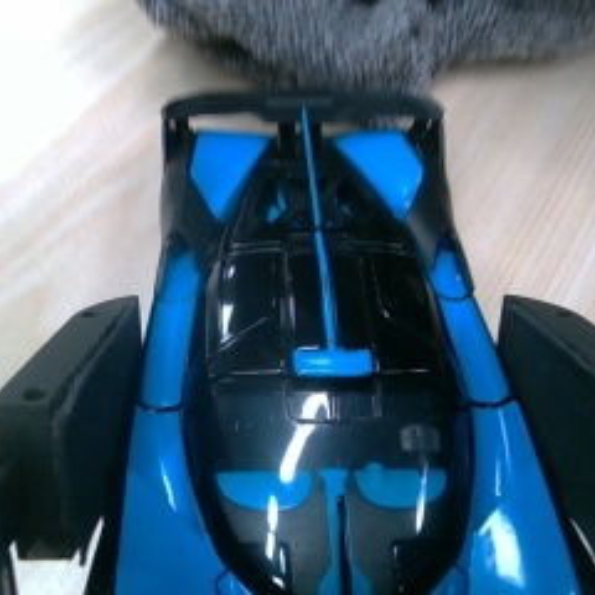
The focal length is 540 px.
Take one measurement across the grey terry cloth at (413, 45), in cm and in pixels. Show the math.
Real span ≈ 12.8 cm
Edge pixels: (197, 45), (581, 45)
Span in the image = 581 - 197 = 384 px
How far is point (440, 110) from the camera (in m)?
0.127
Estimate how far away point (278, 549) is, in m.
0.071
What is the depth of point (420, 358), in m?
0.084
